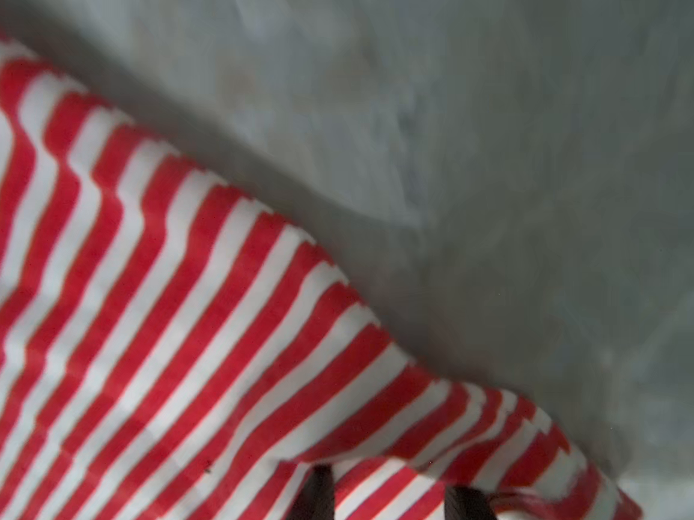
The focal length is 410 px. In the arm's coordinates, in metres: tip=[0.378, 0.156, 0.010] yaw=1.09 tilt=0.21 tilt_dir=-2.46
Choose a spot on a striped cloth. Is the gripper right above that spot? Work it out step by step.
Striped cloth: at (87, 353)
Going straight down, the gripper lands at: (377, 488)
Gap right in the image ≈ -0.067 m
Gap up in the image ≈ 0.027 m
Image right, in the arm's axes = (cos(yaw), sin(yaw)) = (cos(1.09), sin(1.09)) = (0.462, 0.887)
Image up, in the arm's axes = (-sin(yaw), cos(yaw)) = (-0.887, 0.462)
Move = gap right * image right + gap up * image up = -0.067 * (0.462, 0.887) + 0.027 * (-0.887, 0.462) = (-0.055, -0.047) m
Target = tip + move = (0.378, 0.156) + (-0.055, -0.047) = (0.323, 0.109) m
Distance to move = sqrt((-0.055)^2 + (-0.047)^2) = 0.072 m
Lined up (within 0.02 m)? 0.072 >= 0.02, so no
